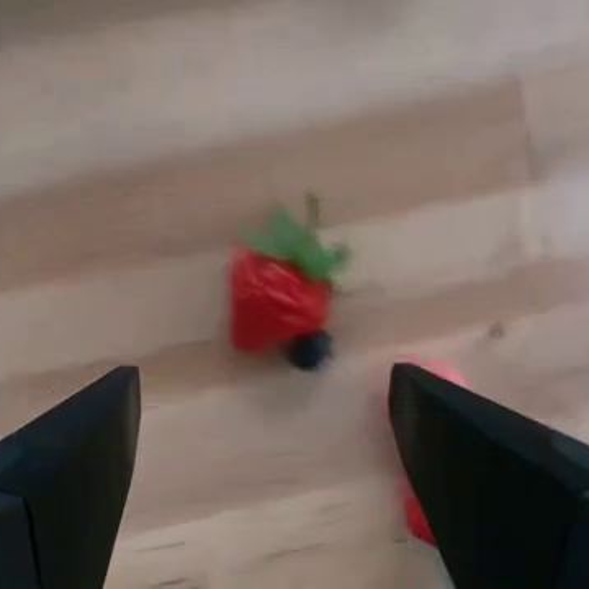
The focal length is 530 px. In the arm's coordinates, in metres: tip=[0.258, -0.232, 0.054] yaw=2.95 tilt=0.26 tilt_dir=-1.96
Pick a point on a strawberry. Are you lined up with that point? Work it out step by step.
Strawberry: pixel (277, 295)
Spot straight below the gripper: (246, 340)
Error right in the picture ≈ 0.006 m
Error up in the picture ≈ 0.015 m
Picture right, in the arm's axes = (cos(yaw), sin(yaw)) = (cos(2.95), sin(2.95)) = (-0.982, 0.190)
Picture up, in the arm's axes = (-sin(yaw), cos(yaw)) = (-0.190, -0.982)
Move = error right * picture right + error up * picture up = 0.006 * (-0.982, 0.190) + 0.015 * (-0.190, -0.982) = (-0.009, -0.014) m
Target = tip + move = (0.258, -0.232) + (-0.009, -0.014) = (0.249, -0.246) m
Distance to move = sqrt((-0.009)^2 + (-0.014)^2) = 0.017 m
Lined up (within 0.02 m)? 0.017 < 0.02, so yes
